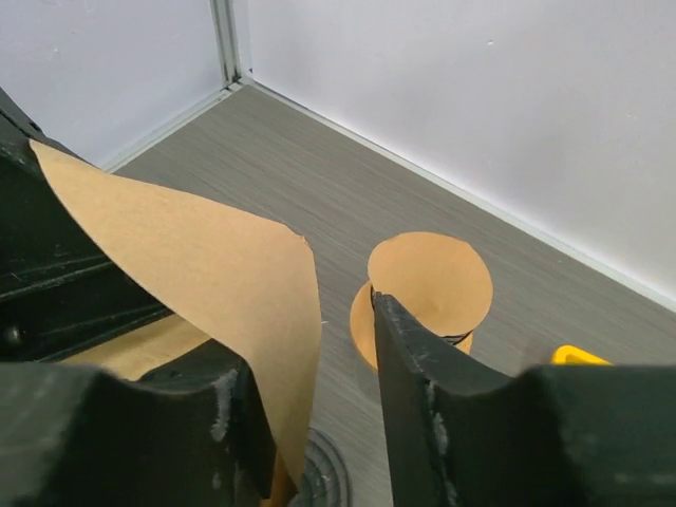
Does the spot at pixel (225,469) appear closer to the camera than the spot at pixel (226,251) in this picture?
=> yep
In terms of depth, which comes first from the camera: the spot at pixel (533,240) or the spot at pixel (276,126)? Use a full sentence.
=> Comparing the spot at pixel (533,240) and the spot at pixel (276,126), the smaller distance from the camera belongs to the spot at pixel (533,240).
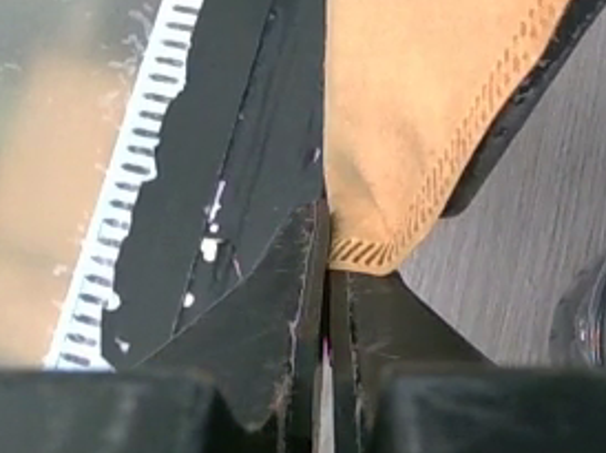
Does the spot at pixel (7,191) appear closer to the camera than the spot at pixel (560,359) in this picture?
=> nope
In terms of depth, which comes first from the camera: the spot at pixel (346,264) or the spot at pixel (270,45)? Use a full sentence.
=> Comparing the spot at pixel (346,264) and the spot at pixel (270,45), the smaller distance from the camera belongs to the spot at pixel (346,264).
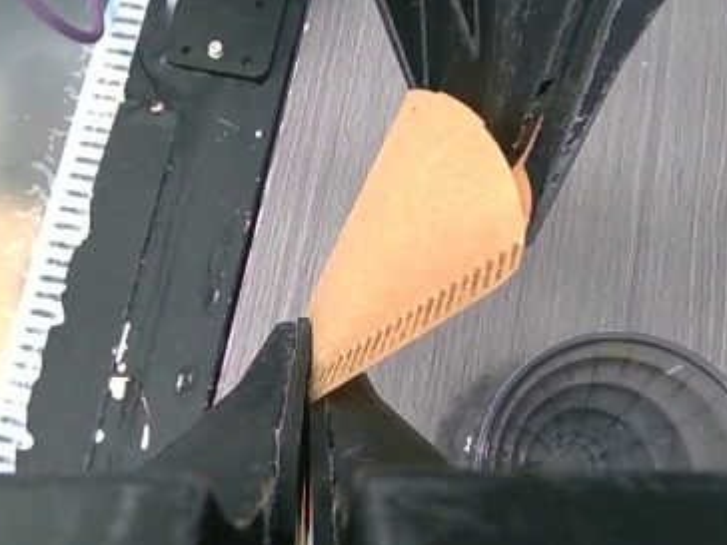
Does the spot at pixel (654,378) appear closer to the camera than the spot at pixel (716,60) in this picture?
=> yep
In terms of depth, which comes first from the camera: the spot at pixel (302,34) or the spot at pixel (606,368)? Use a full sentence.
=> Comparing the spot at pixel (302,34) and the spot at pixel (606,368), the smaller distance from the camera belongs to the spot at pixel (606,368).
